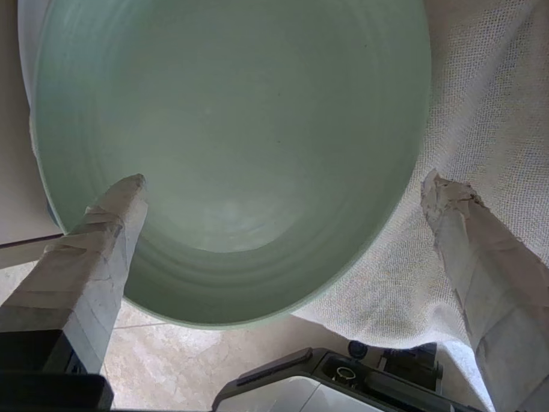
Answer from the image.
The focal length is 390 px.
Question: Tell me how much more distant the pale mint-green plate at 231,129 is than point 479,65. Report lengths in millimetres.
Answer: 45 millimetres

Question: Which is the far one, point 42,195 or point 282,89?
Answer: point 42,195

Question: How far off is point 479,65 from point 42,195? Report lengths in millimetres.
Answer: 258 millimetres

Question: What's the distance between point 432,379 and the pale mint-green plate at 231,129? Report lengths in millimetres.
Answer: 484 millimetres

